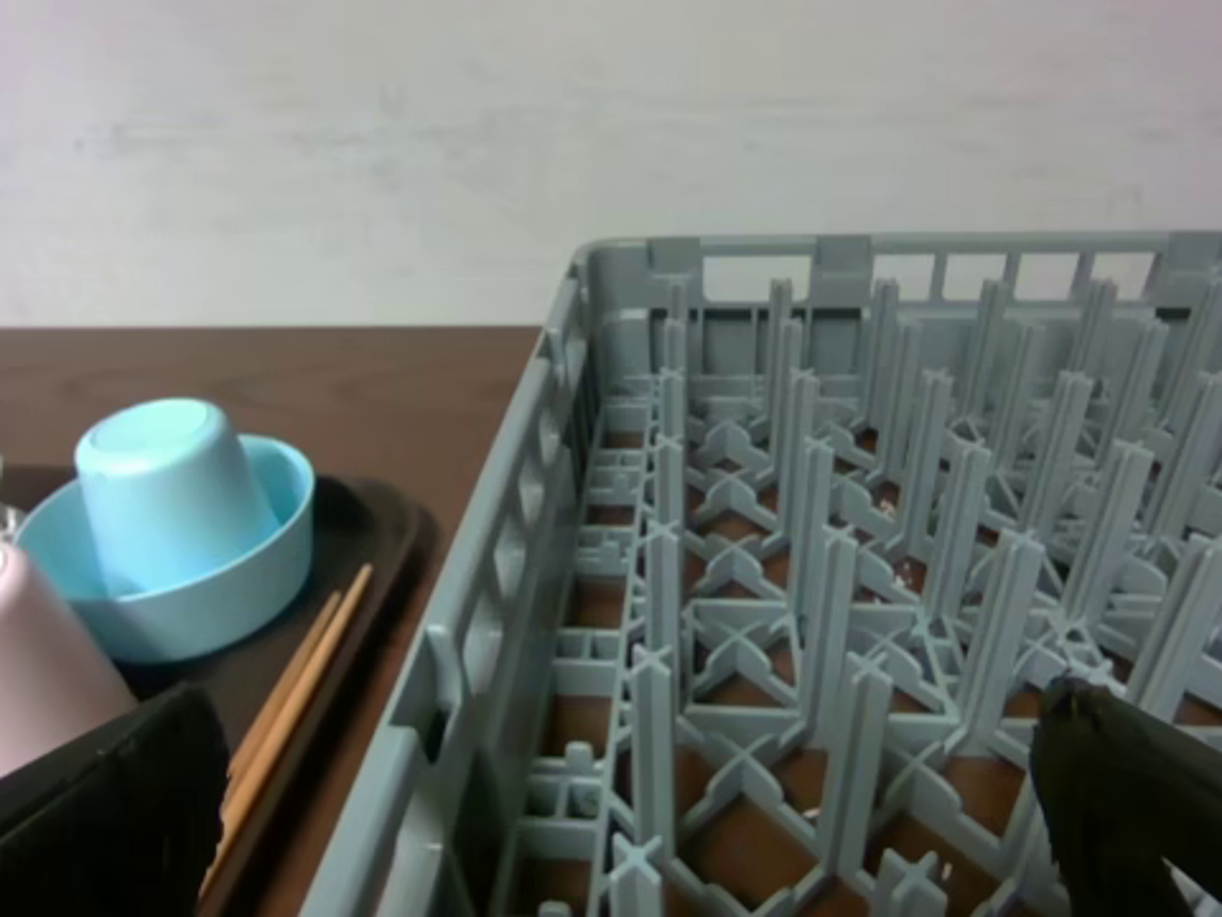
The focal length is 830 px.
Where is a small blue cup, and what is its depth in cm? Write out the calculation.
Location: (179, 513)
Edges: (131, 409), (200, 574)
Size in the image = sqrt((200 - 131)^2 + (574 - 409)^2) = 179 px
Real size ≈ 7.1 cm
Depth = focal length * real size / size in the image = 830 * 7.1 / 179 = 32.9 cm
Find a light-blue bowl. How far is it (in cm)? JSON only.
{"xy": [164, 625], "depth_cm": 32.0}
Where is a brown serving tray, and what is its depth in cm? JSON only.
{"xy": [372, 523], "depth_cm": 39.8}
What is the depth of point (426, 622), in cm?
20.9
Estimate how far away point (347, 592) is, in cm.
36.1
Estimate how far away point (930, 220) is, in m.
0.534
